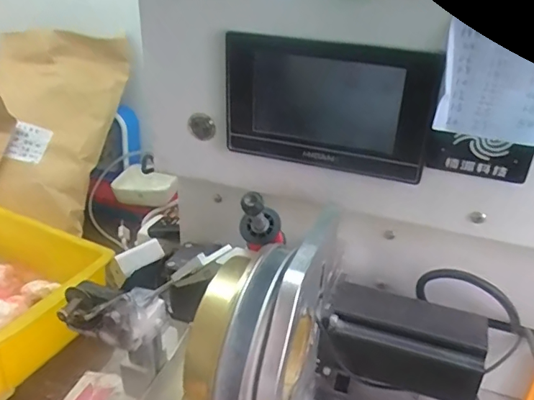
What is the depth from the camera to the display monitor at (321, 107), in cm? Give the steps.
Edge pixels: (226, 93), (433, 117)
Physical span across the line of sight ~ 13.5 cm
Span in the image = sqrt((433 - 226)**2 + (117 - 93)**2) = 208 px
Focal length ~ 500 px
Depth = focal length * physical span / span in the image = 500 * 13.5 / 208 = 32.5 cm
